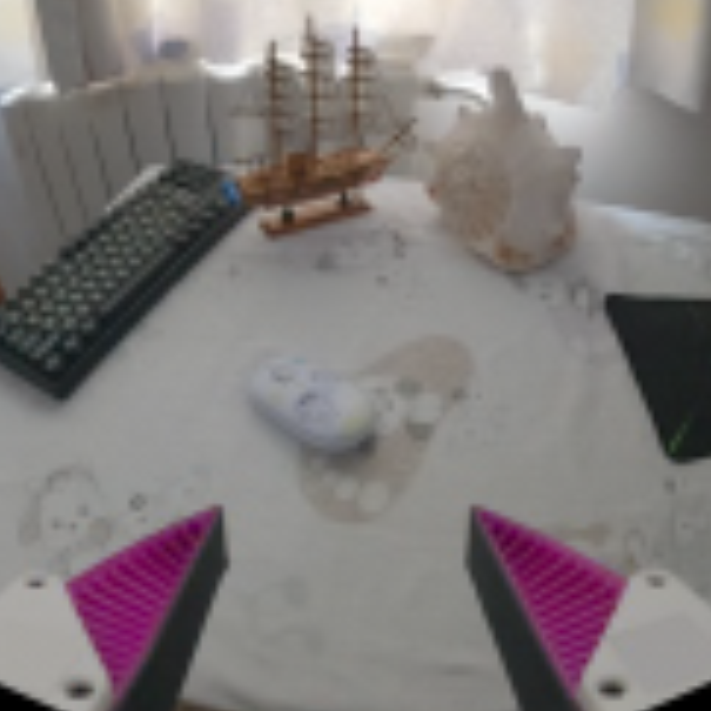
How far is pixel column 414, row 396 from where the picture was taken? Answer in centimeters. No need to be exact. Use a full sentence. The z-distance from the camera to pixel column 414, row 396 is 41 cm.
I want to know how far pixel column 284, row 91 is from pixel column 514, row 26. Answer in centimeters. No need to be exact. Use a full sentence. A straight line from pixel column 284, row 91 to pixel column 514, row 26 would be 40 cm long.
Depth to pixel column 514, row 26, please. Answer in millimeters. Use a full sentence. In this image, the depth of pixel column 514, row 26 is roughly 599 mm.
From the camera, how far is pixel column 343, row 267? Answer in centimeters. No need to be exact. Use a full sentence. Pixel column 343, row 267 has a depth from the camera of 52 cm.
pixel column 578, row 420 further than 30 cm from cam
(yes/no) Yes.
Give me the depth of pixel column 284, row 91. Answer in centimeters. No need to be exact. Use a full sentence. Pixel column 284, row 91 appears at a camera distance of 44 cm.
